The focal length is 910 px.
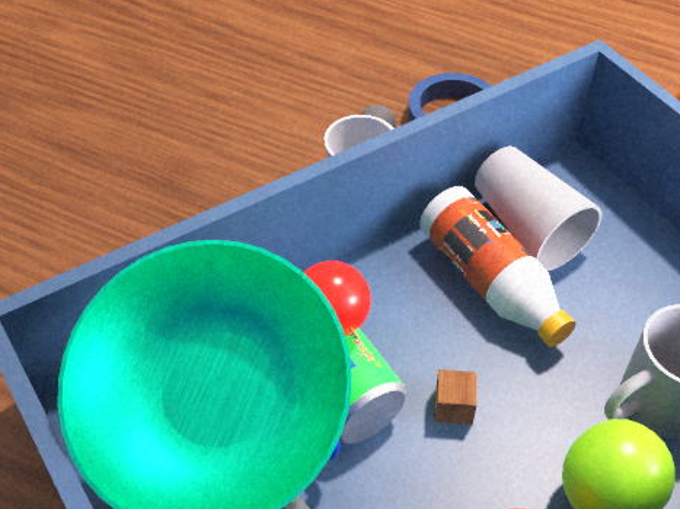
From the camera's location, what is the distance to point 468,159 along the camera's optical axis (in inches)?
33.55

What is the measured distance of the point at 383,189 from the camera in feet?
2.658

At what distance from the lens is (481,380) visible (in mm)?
757

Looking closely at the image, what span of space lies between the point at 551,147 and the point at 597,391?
0.284 metres

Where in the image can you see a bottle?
(495, 263)

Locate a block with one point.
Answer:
(456, 396)

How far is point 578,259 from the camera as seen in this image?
83.9 centimetres

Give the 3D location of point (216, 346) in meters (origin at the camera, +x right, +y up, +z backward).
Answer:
(-0.085, -0.064, -0.643)

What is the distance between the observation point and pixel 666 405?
0.689 metres

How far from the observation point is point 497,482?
0.699 meters

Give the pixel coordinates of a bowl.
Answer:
[204, 387]

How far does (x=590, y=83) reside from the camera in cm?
88.2

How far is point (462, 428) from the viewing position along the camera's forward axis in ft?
2.391

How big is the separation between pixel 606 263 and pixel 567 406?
0.162 meters

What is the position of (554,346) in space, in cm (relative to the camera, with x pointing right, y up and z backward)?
(18.4, -8.0, -77.7)
